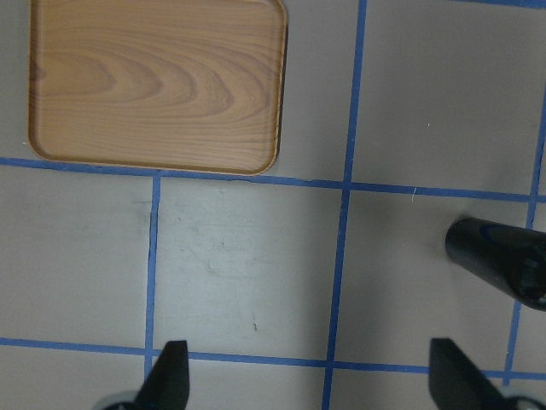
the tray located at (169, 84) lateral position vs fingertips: 5.7 inches left
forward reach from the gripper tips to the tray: 13.7 inches
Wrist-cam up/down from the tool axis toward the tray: up
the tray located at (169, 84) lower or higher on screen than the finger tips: higher
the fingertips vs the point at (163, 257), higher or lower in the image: lower
